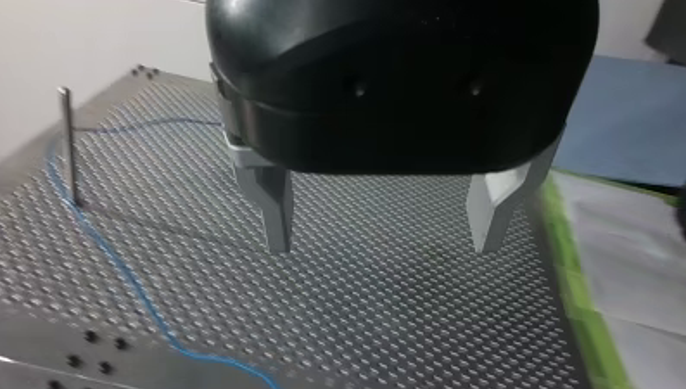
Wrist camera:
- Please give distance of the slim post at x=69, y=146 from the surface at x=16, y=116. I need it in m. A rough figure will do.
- The distance is about 1.32 m.
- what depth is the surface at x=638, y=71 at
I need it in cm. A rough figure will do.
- The depth is 136 cm.
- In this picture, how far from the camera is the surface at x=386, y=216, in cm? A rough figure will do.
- The depth is 79 cm.
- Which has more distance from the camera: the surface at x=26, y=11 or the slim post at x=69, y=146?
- Probably the surface at x=26, y=11.
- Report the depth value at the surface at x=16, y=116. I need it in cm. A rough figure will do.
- Maybe 171 cm.
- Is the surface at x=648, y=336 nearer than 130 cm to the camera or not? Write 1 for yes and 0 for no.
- 1
